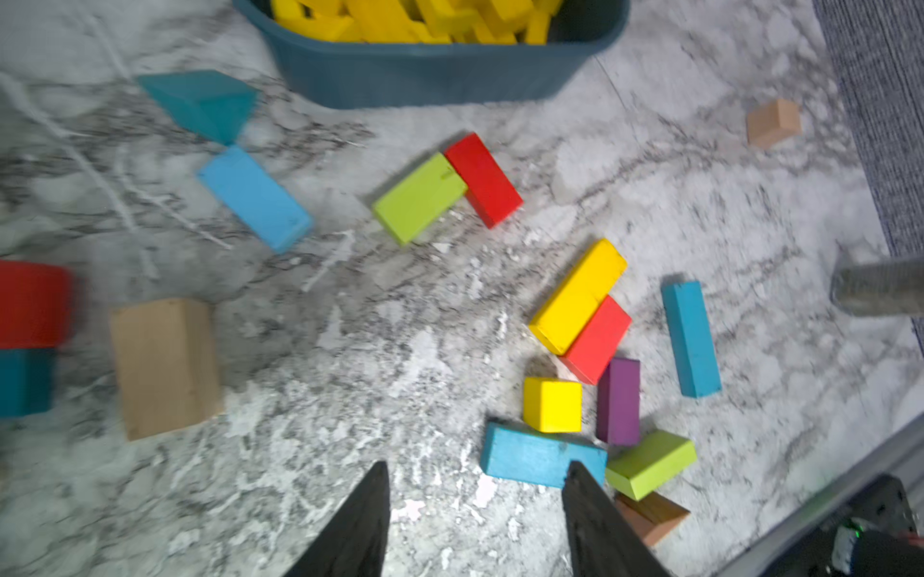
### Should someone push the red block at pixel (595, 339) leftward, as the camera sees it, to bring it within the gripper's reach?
yes

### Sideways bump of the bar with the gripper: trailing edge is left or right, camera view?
left

